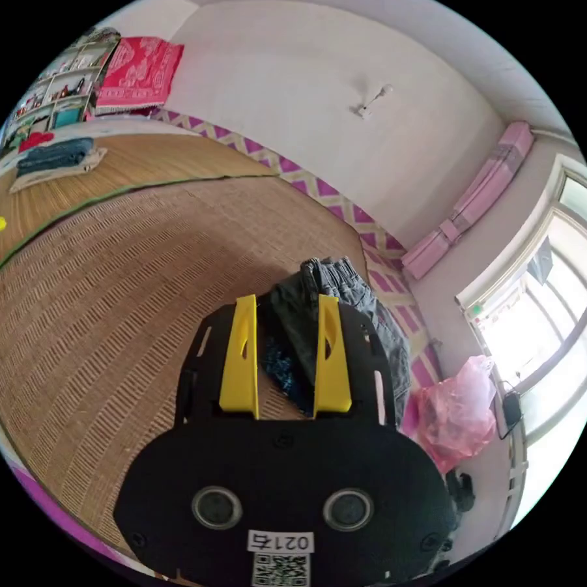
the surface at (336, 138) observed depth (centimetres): 136
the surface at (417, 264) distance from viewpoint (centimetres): 145
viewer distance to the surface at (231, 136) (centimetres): 151
